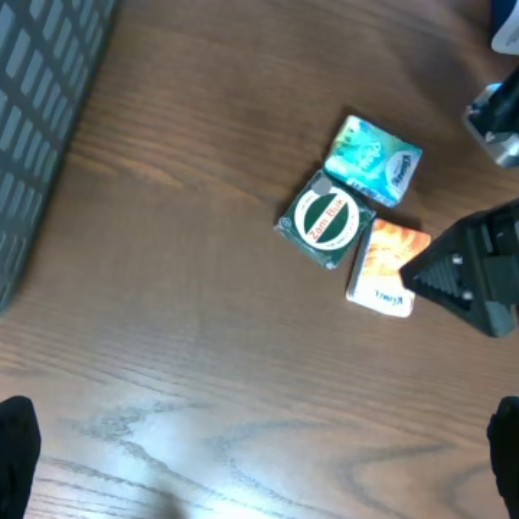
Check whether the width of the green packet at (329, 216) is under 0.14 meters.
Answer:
yes
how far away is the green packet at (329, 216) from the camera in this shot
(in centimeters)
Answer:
Estimated at 40.1 centimeters.
